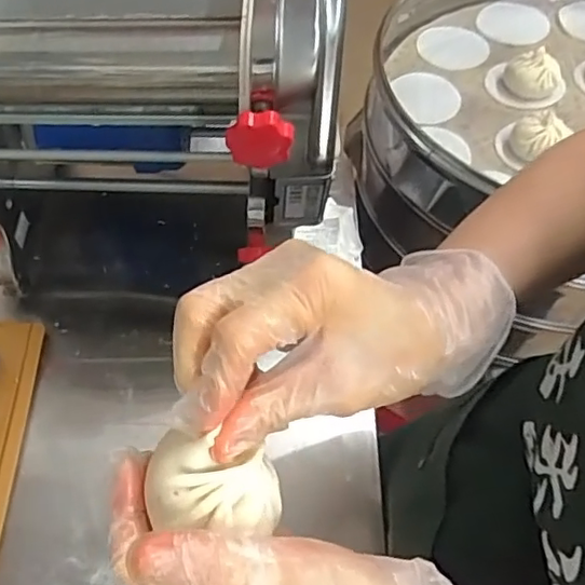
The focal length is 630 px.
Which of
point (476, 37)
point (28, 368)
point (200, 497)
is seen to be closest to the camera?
point (200, 497)

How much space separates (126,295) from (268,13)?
49.7cm

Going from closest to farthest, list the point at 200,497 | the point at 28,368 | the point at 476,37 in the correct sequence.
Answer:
the point at 200,497
the point at 28,368
the point at 476,37

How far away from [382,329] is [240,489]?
0.085 m

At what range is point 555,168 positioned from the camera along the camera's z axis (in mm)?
397

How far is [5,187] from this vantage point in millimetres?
630

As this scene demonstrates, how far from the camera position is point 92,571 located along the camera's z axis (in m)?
0.555

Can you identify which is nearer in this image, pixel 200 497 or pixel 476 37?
pixel 200 497

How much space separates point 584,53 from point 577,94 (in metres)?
0.087

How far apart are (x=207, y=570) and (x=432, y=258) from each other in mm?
193

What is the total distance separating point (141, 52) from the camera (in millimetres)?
456

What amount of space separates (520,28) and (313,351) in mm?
880

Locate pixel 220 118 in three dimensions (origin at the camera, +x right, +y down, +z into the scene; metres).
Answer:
(-0.062, -0.142, 0.503)

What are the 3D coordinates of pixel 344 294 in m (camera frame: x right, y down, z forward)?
(0.017, 0.000, 0.252)

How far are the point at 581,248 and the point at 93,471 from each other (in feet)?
1.527

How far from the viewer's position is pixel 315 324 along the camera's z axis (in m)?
0.252

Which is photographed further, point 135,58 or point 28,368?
point 28,368

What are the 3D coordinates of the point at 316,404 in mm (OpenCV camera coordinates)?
(7, 45, 261)

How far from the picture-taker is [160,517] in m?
0.247

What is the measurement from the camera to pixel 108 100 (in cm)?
47.2

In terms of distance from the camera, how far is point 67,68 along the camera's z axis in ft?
1.490

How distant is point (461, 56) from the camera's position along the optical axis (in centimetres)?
94.0
